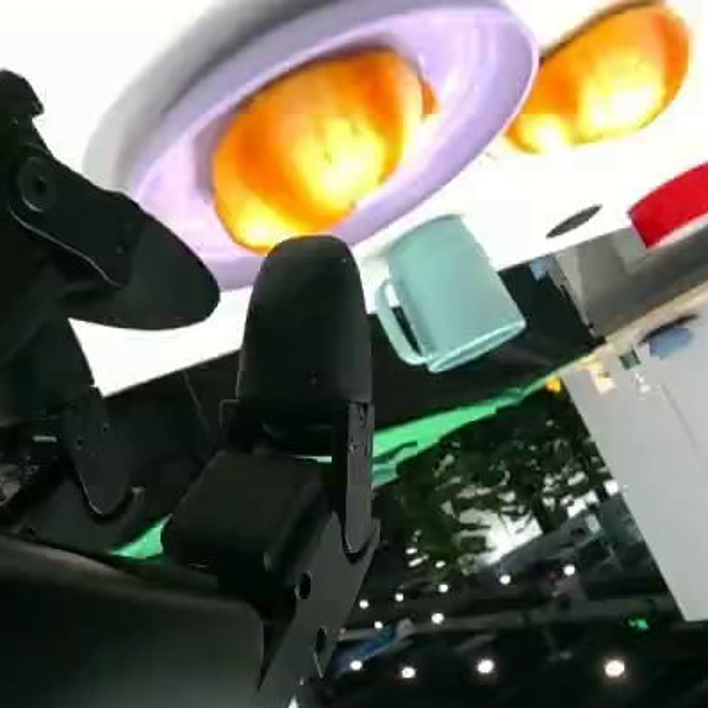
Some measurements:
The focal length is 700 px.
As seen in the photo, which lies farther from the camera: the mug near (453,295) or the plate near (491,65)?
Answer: The mug is further away.
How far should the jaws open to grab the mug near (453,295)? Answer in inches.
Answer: The mug near (453,295): about 3.7 inches.
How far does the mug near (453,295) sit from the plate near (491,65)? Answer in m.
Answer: Approximately 0.206 metres.
